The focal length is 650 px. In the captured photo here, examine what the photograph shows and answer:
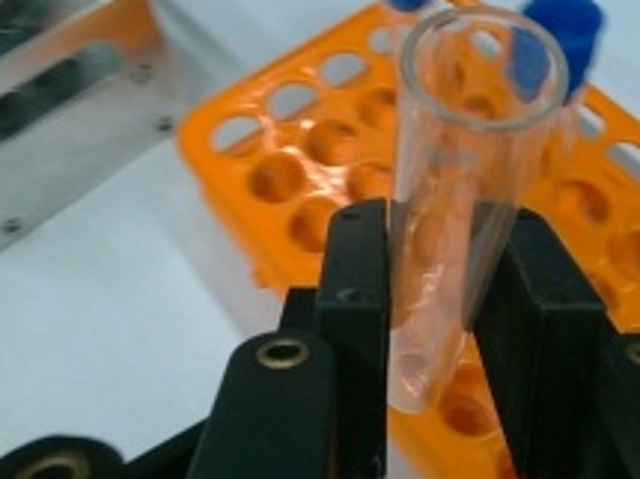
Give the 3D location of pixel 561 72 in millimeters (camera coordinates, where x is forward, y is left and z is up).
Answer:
(60, -23, 16)

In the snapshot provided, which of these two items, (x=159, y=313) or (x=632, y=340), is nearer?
(x=632, y=340)

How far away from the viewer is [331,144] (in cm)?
21.4

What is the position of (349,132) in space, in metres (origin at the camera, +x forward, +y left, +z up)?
(0.214, -0.010, 0.036)

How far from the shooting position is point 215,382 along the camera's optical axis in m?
0.228

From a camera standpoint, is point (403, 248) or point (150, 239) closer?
point (403, 248)

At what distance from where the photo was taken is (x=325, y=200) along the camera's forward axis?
0.201 metres

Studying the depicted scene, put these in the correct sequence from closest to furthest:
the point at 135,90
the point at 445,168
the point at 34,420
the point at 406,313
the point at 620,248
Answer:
the point at 445,168, the point at 406,313, the point at 620,248, the point at 34,420, the point at 135,90

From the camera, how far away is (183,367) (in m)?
0.231

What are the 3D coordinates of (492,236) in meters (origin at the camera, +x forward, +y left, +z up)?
(0.073, -0.020, 0.000)

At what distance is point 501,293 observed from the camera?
0.085 meters

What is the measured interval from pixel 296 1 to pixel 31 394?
0.207m

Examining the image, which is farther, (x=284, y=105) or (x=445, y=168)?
(x=284, y=105)

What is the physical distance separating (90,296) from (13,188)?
48 millimetres

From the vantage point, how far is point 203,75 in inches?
11.58

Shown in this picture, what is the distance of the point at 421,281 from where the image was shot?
82mm

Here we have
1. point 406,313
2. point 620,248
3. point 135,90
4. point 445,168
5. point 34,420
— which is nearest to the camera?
point 445,168

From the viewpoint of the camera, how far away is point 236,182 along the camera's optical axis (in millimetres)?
207

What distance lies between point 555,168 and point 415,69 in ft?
0.493

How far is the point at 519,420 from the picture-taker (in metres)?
0.079

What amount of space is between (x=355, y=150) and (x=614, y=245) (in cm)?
8.5

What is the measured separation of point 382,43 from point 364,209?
0.483 ft
